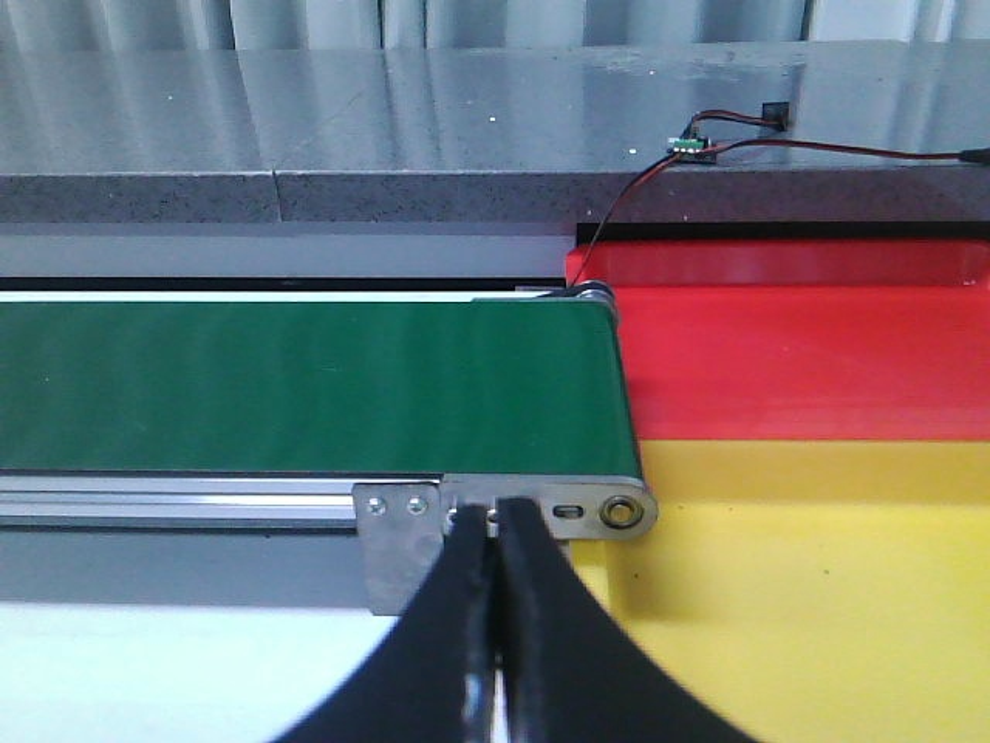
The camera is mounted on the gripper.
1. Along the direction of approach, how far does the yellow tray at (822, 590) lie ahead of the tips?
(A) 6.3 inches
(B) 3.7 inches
A
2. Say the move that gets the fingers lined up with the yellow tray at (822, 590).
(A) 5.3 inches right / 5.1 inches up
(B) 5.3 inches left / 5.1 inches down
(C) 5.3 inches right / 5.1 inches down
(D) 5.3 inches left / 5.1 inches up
C
